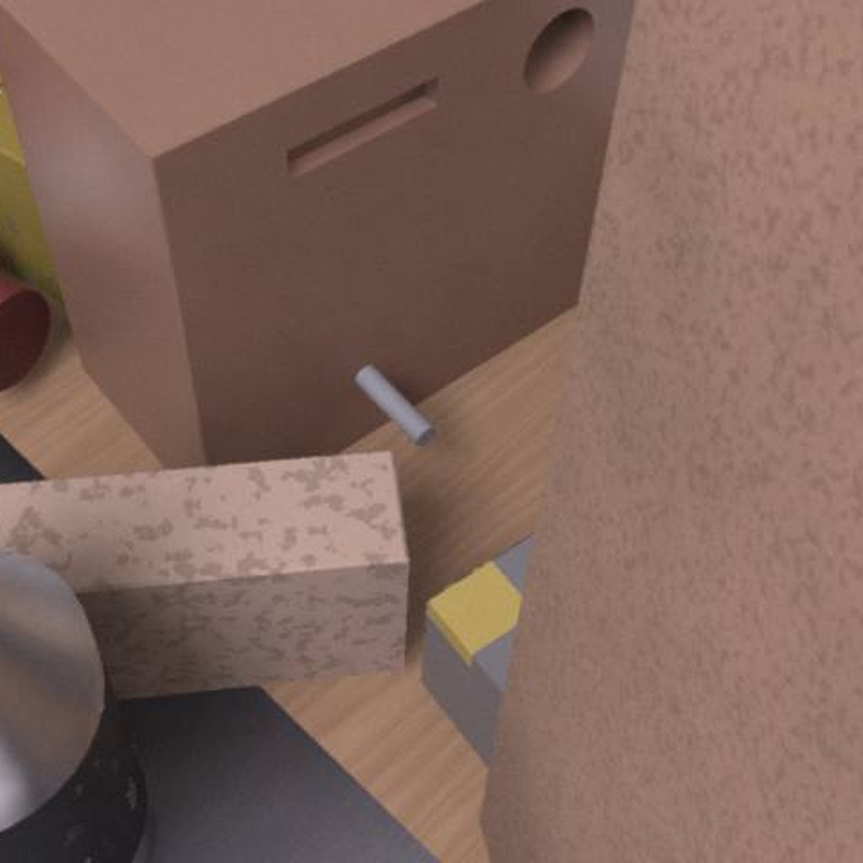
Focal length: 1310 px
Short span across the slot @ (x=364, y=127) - 0.8 cm
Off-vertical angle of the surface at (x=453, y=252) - 0°
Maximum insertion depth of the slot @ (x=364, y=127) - 0.4 cm
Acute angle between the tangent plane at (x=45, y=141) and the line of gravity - 0°
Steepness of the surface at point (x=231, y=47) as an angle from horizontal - 0°
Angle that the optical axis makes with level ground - 54°
